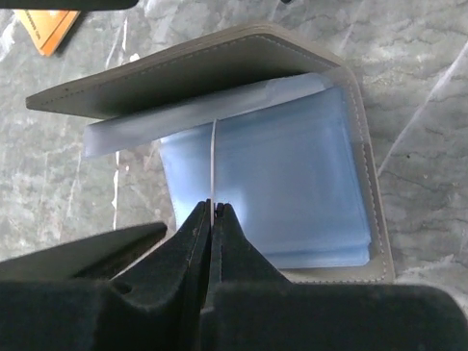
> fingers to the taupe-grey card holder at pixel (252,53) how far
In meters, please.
0.056 meters.
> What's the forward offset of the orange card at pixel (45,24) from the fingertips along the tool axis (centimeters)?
14.4 centimeters.
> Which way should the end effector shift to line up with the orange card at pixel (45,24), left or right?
Left.
